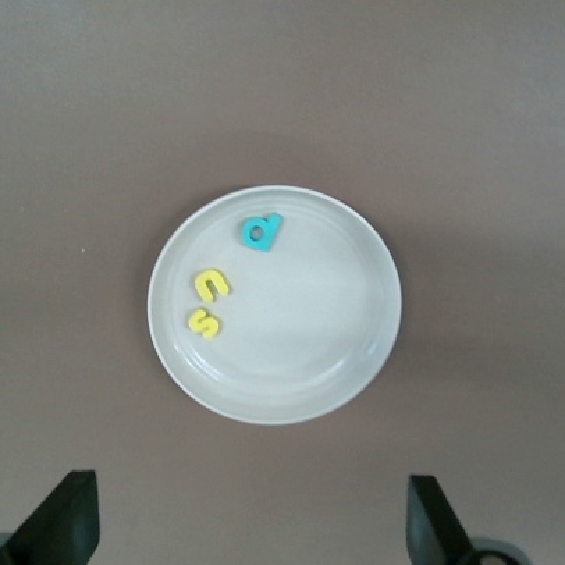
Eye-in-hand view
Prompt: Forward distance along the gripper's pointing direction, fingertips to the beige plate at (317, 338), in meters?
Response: 0.290 meters

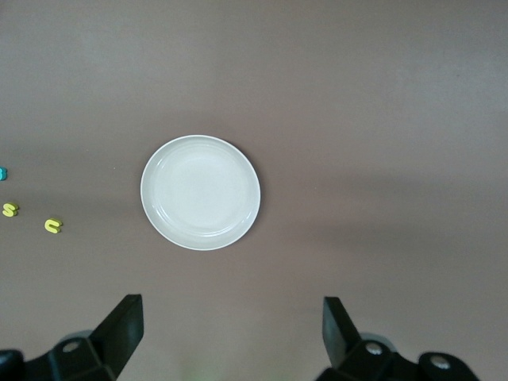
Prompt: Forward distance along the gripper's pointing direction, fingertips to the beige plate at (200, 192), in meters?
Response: 0.369 meters

